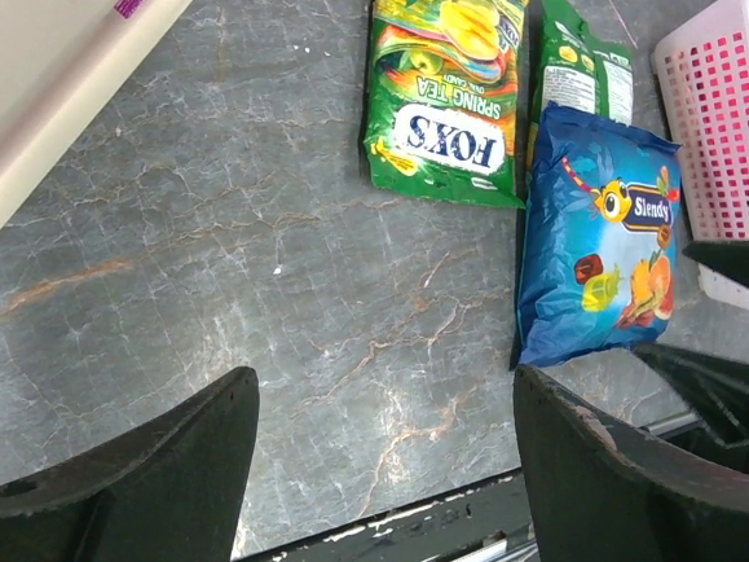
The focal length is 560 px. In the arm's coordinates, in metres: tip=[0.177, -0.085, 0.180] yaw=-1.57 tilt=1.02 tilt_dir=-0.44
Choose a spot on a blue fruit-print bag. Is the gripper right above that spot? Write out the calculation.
Blue fruit-print bag: pixel (597, 240)
Spot straight below the gripper: (194, 341)
Error right in the image ≈ 0.287 m
Error up in the image ≈ 0.068 m
Image right, in the arm's axes = (cos(yaw), sin(yaw)) = (cos(-1.57), sin(-1.57)) = (0.001, -1.000)
Image up, in the arm's axes = (-sin(yaw), cos(yaw)) = (1.000, 0.001)
Move = error right × image right + error up × image up = 0.287 × (0.001, -1.000) + 0.068 × (1.000, 0.001) = (0.068, -0.287) m
Target = tip + move = (0.177, -0.085) + (0.068, -0.287) = (0.245, -0.372) m
Length of the move = √(0.068² + (-0.287)²) = 0.295 m
Lined up (within 0.02 m)? 0.295 ≥ 0.02, so no
